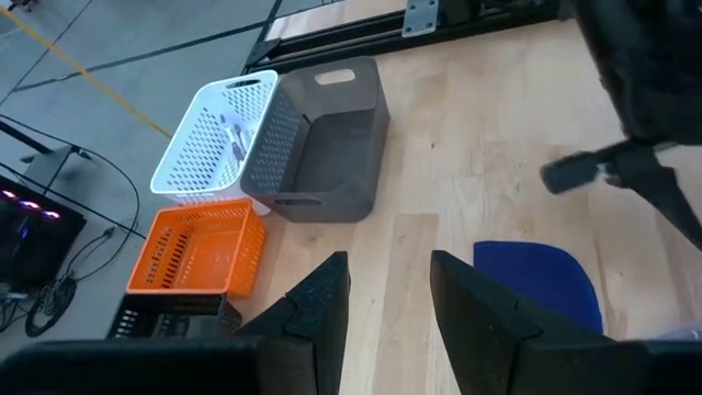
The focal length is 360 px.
(1) Find the distance between the surface at [650, 316] and the camera. [cm]
Solution: 26.9 centimetres
(2) The surface at [650, 316] and the surface at [640, 338]: distance, in cm?
Solution: 2.0 centimetres
(3) Quick one: depth of the surface at [489, 221], in cm?
Solution: 35.4 centimetres
(4) Is the surface at [640, 338] more than 60 centimetres from where the picture was taken? (yes/no)
Solution: no
(5) What distance is the surface at [493, 166] from the camera at, in cm?
Solution: 38.3 centimetres
